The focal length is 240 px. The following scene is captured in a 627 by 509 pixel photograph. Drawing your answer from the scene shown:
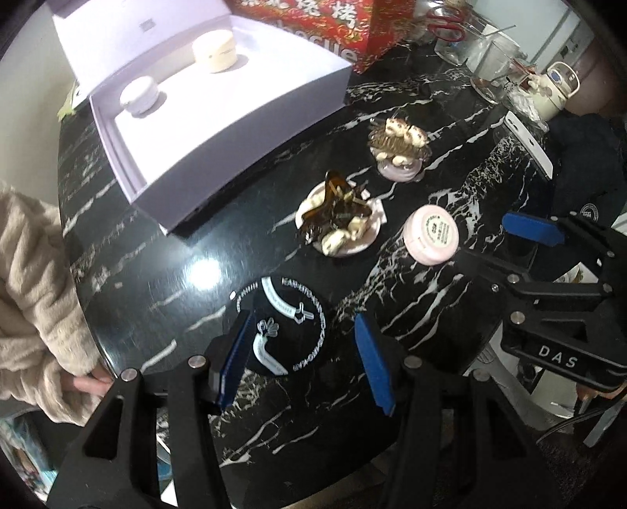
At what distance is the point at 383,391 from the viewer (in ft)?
0.228

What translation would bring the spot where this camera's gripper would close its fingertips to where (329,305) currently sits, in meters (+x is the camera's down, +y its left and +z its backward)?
(0.007, -0.018, -0.048)

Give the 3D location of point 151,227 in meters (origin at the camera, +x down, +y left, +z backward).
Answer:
(-0.021, 0.138, -0.182)

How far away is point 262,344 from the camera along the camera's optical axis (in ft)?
0.454

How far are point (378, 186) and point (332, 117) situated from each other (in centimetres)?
9.1

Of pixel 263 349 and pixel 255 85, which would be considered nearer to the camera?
pixel 263 349

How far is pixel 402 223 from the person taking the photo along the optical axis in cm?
20.0

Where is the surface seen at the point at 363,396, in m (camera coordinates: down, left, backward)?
(0.115, -0.045, -0.163)

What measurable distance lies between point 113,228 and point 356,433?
0.288m

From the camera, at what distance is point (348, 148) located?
0.705 ft

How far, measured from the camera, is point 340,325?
0.577 feet

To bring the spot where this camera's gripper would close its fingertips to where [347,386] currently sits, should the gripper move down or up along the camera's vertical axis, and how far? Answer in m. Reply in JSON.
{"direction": "down", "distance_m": 0.070}

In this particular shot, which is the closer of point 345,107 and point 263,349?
point 263,349

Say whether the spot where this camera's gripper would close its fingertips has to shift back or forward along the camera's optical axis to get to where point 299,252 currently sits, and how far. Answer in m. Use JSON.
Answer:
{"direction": "forward", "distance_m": 0.056}

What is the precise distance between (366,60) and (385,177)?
0.182m

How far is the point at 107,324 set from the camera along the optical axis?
15.7 centimetres

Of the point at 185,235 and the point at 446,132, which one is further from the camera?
the point at 446,132

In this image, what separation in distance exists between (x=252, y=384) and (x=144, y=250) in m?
0.144

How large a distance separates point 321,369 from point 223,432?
99mm

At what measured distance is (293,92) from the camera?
160 millimetres

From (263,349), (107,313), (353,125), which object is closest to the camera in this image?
(263,349)

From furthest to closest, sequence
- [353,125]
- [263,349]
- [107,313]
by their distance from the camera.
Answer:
[353,125] → [107,313] → [263,349]

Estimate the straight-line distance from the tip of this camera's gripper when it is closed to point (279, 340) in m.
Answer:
0.027

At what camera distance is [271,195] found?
0.197m

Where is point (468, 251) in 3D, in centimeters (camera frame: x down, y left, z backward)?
(0.0, -9.8, -12.3)

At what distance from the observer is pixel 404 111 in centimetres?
23.8

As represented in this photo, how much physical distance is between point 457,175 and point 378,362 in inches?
9.37
